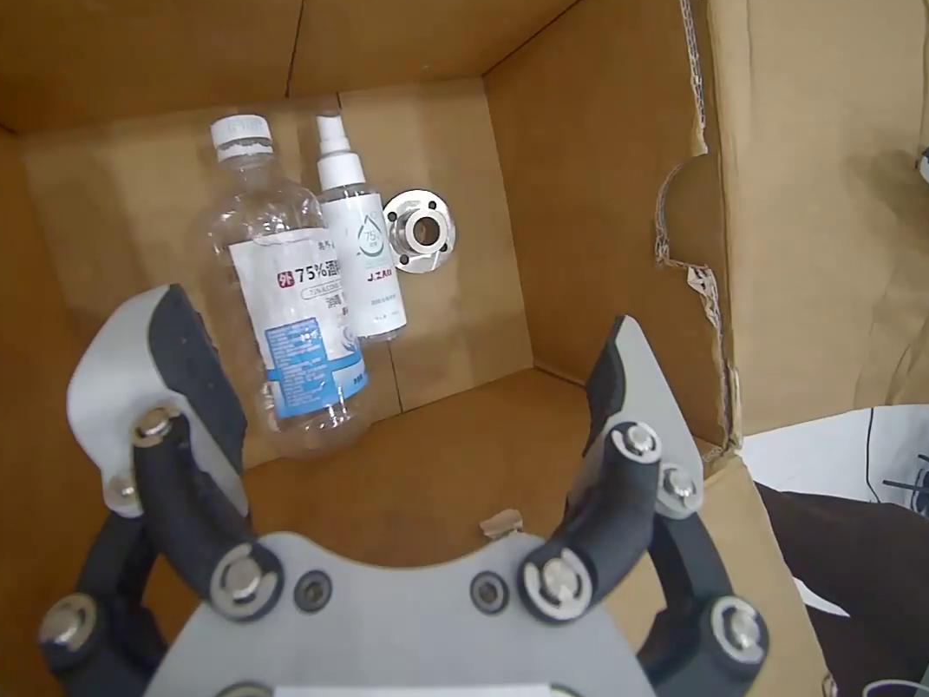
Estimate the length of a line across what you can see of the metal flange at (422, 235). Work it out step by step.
True size ≈ 5.5 cm
Endpoints: (411, 189), (431, 271)
Size in pixels = √((431 - 411)² + (271 - 189)²) = 84 px
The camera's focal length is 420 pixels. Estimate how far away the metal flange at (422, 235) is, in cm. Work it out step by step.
Depth = focal length × true size / size in pixels = 420 × 5.5 / 84 = 27.5 cm
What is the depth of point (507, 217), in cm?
31.1
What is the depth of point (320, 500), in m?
0.227
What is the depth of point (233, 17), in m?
0.158
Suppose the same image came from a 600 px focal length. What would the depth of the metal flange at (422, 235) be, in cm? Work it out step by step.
Depth = focal length × true size / size in pixels = 600 × 5.5 / 84 = 39.3 cm
